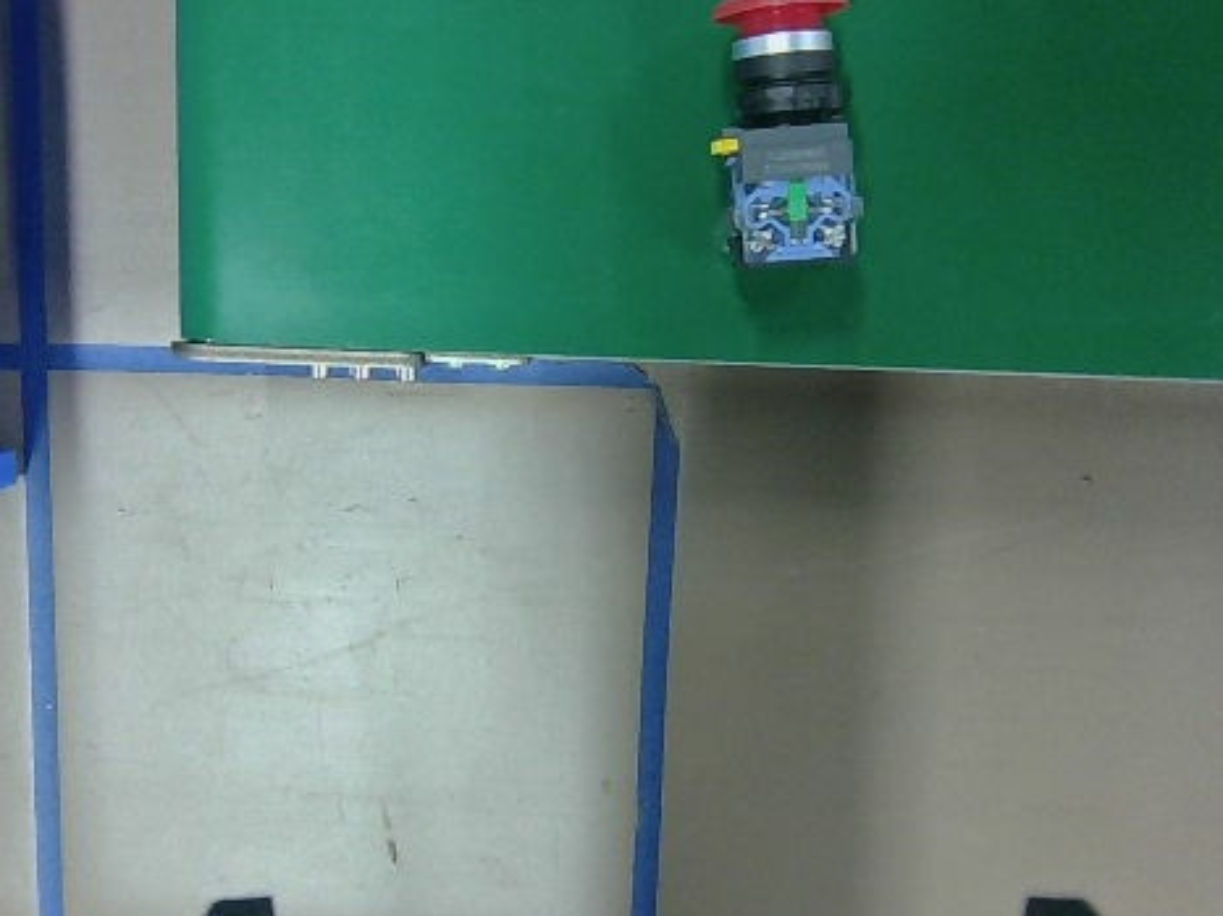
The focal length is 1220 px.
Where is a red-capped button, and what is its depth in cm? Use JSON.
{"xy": [765, 9], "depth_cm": 35.7}
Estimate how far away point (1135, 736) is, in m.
0.480
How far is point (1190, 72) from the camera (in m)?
0.375
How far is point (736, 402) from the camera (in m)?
0.459
